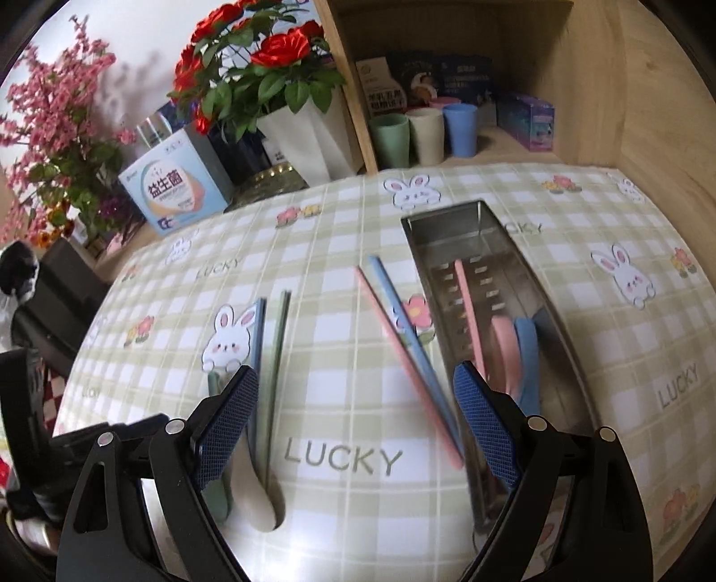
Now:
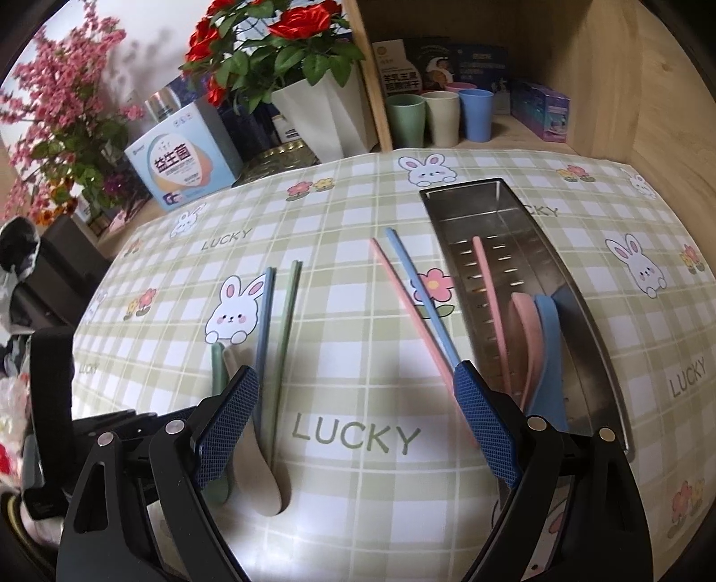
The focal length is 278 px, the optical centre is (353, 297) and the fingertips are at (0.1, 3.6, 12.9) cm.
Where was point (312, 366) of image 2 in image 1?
[301, 394]
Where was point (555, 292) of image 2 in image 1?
[535, 314]
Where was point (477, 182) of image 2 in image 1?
[458, 206]
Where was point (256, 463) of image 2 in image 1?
[252, 483]
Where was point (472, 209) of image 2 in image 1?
[454, 232]
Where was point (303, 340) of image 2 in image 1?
[292, 369]
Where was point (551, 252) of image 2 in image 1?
[529, 274]
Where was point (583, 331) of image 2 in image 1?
[561, 353]
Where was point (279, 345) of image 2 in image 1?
[270, 374]
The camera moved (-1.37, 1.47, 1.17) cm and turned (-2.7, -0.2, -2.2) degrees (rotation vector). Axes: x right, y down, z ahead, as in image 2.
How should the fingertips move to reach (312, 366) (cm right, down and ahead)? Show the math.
In image 1: (301, 394)
Lens distortion: too large to triangulate
Depth ~ 22.0 cm
Right of the camera ~ -3.4 cm
Down from the camera ~ 5.6 cm
Offset = (right, down, depth) - fingertips = (-3.4, 5.6, 22.0) - (0.1, 3.6, 12.9) = (-3.5, 2.0, 9.1) cm
Between the fingers? no
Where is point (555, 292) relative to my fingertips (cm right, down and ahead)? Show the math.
In image 1: (535, 314)
Lens distortion: too large to triangulate
Depth ~ 18.1 cm
Right of the camera ~ 16.4 cm
Down from the camera ~ -0.4 cm
Offset = (right, down, depth) - fingertips = (16.4, -0.4, 18.1) - (0.1, 3.6, 12.9) = (16.3, -4.0, 5.2) cm
Between the fingers? no
